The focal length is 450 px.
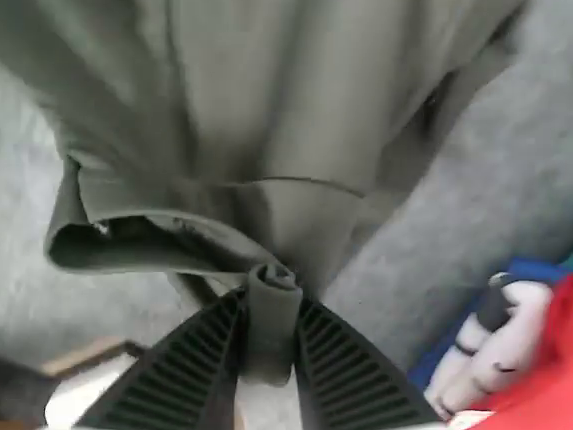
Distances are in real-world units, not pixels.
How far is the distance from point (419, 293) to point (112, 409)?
187mm

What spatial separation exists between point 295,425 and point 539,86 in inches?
9.05

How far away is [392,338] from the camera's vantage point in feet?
0.819

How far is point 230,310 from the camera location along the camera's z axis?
0.397ft

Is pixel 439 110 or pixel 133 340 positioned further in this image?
pixel 133 340

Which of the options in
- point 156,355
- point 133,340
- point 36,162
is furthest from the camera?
point 133,340

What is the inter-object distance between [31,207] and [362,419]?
0.203m

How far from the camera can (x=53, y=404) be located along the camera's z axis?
25.6 cm

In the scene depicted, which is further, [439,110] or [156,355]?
[439,110]

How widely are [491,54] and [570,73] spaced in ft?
0.127

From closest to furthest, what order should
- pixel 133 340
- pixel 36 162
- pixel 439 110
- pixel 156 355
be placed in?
pixel 156 355 < pixel 439 110 < pixel 36 162 < pixel 133 340

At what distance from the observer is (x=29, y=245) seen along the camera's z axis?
0.235 m

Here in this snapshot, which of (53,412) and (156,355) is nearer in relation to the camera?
(156,355)

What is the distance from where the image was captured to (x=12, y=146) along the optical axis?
21.5cm

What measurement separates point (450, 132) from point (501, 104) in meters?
0.024

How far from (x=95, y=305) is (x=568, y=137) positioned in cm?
25.1

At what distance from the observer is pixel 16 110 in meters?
0.208

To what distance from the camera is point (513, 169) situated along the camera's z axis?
0.687ft

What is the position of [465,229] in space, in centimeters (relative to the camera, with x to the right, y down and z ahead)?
(8.9, 0.7, 22.2)

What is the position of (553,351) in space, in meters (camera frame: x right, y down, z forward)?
(0.100, 0.051, 0.166)

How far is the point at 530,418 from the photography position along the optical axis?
0.171 metres

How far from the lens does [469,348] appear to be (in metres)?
0.199

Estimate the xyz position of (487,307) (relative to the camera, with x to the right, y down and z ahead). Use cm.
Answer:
(8.7, 4.0, 19.1)
